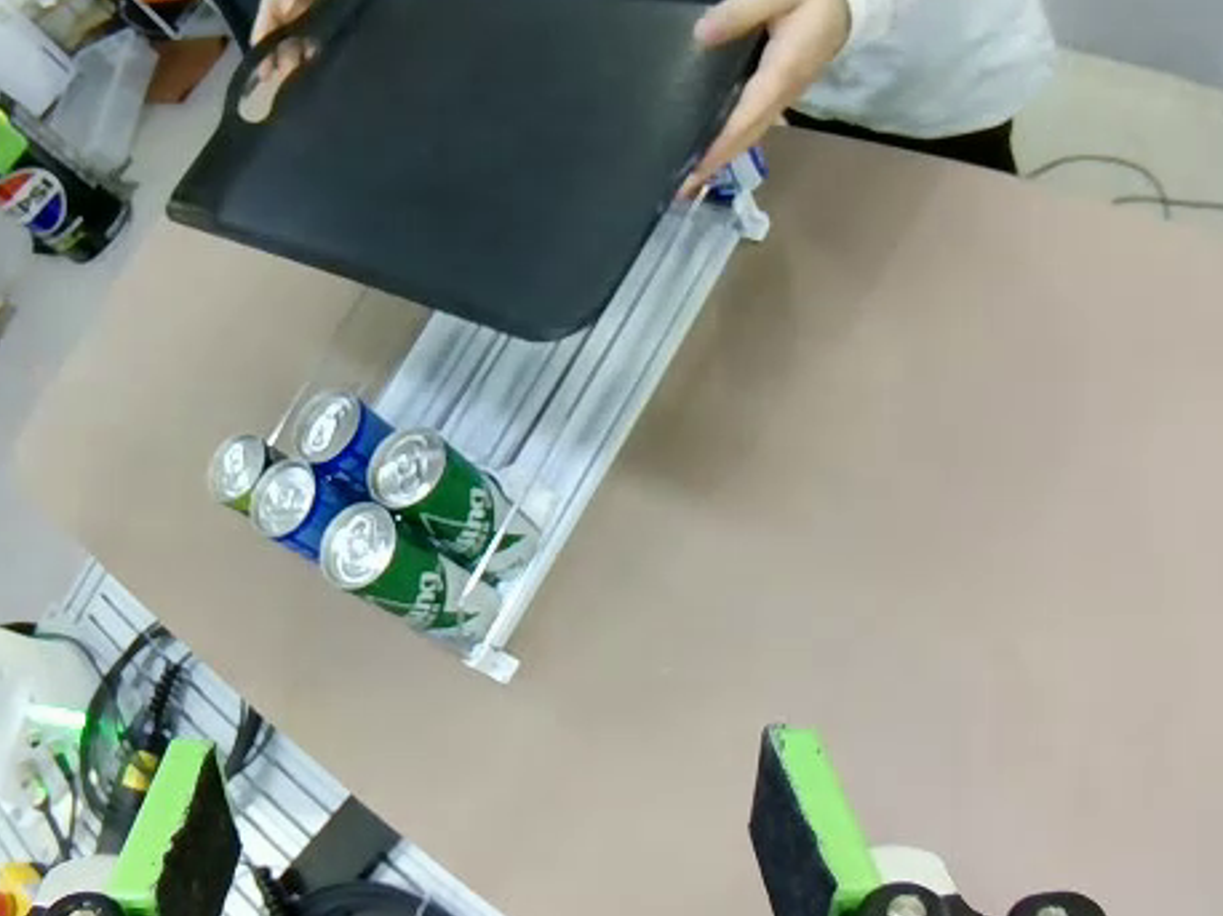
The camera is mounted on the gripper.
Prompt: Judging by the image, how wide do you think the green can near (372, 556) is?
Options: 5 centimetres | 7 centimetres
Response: 5 centimetres

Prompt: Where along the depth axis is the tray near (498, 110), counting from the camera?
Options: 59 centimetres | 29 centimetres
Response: 59 centimetres

